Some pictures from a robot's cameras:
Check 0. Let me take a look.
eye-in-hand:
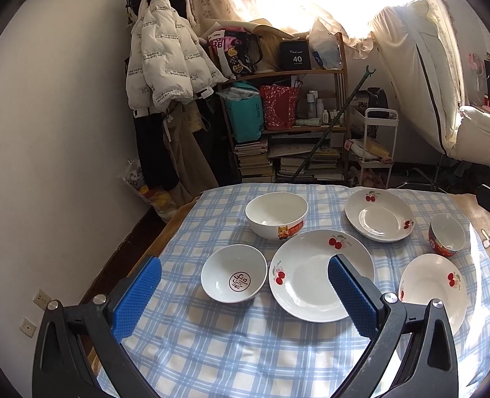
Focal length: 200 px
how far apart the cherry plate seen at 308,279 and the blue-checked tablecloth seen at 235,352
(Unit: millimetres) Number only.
180
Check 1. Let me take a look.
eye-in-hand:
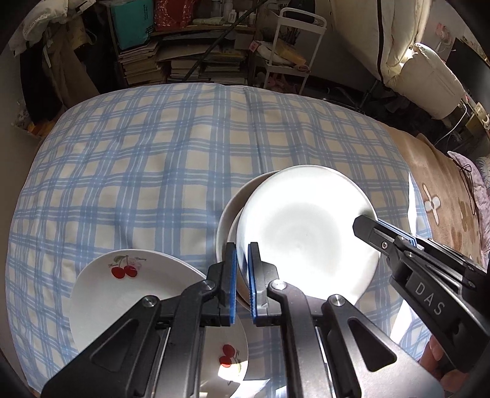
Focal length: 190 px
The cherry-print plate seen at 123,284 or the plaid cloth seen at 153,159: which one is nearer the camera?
cherry-print plate
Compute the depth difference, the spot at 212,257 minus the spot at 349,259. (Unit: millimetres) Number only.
51
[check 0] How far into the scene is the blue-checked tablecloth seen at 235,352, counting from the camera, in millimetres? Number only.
234
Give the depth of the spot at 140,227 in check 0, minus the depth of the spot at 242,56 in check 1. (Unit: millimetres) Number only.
426
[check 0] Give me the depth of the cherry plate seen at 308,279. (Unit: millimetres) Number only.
320
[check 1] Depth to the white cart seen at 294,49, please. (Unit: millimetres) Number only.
609
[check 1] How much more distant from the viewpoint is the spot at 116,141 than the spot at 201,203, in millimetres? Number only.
33
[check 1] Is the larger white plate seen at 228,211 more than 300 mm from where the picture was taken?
no
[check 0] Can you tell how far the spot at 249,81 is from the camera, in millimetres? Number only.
918
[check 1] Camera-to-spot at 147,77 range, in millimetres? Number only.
717
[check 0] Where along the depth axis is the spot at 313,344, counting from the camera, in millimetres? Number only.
224
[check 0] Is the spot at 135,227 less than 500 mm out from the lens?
no
